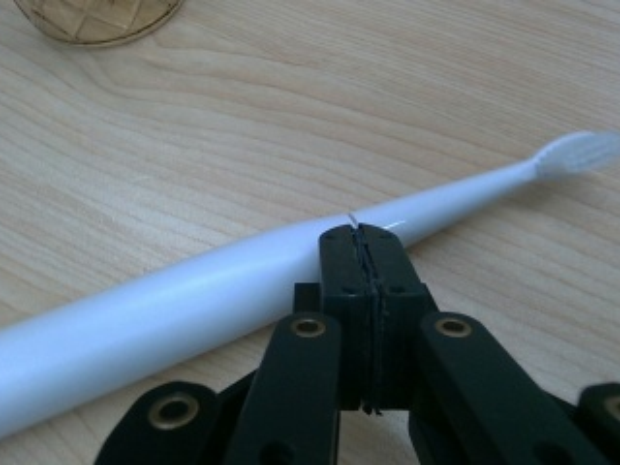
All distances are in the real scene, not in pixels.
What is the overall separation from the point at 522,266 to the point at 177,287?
9.9 cm

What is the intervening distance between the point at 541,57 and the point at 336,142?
0.09 m

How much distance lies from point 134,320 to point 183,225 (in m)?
0.04

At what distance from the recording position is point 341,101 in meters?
0.16

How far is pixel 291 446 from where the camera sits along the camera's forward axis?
0.05m

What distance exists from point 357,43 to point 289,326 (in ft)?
0.45

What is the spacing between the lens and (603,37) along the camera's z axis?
16.1cm

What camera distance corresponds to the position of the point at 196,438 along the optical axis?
2.04 inches

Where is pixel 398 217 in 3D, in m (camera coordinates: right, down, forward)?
(0.021, -0.003, 0.100)

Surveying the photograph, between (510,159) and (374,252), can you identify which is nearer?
(374,252)

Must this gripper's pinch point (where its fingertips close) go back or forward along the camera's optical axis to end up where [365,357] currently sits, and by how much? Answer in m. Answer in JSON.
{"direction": "back", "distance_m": 0.037}

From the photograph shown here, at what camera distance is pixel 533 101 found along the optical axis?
0.15 meters

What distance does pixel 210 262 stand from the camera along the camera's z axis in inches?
4.52

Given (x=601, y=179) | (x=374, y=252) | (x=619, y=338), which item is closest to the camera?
(x=374, y=252)

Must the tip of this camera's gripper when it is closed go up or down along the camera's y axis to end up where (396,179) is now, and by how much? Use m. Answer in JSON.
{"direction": "up", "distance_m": 0.024}

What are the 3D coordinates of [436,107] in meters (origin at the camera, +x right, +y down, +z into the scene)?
(0.046, -0.045, 0.151)

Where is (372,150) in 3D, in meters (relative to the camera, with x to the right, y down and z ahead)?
(0.022, -0.029, 0.145)

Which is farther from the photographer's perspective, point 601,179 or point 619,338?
point 601,179

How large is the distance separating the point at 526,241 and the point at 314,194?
0.07 meters

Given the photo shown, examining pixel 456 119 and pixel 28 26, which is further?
pixel 28 26

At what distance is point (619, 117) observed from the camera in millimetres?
145

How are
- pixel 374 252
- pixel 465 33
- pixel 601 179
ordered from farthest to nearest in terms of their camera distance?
pixel 465 33, pixel 601 179, pixel 374 252

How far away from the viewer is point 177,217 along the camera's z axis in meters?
0.14

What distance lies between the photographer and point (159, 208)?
0.462ft

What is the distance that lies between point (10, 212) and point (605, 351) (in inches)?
7.43

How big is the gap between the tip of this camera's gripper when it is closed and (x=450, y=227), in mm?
39

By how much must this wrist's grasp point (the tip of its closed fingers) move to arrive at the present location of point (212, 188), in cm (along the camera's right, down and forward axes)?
(-4.4, -2.1, 3.1)
